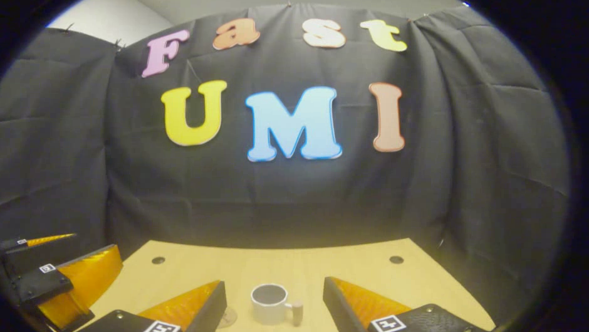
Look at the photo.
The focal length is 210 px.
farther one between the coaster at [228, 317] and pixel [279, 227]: pixel [279, 227]
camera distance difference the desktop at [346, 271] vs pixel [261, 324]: 22.3 cm
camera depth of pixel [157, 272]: 42.9 cm
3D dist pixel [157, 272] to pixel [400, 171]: 98.0 cm
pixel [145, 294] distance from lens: 31.4 cm
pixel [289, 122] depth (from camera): 73.0 cm
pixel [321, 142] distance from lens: 72.9 cm
